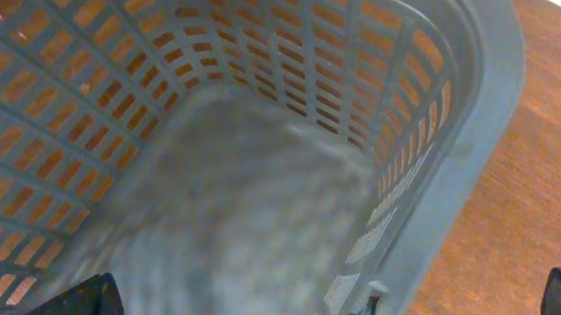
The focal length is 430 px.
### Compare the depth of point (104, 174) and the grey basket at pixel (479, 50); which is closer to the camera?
the grey basket at pixel (479, 50)

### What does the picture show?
A close view into an empty grey plastic basket with slotted sides, resting on a brown surface, with dark gripper tips at the lower edges.

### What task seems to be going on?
Possibly moving or reaching into a basket.

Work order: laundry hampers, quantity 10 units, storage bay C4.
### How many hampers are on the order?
10 units

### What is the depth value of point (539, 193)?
41.8 cm

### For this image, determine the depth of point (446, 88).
22.5 cm

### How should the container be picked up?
Grip it firmly by its rim and lift it level.

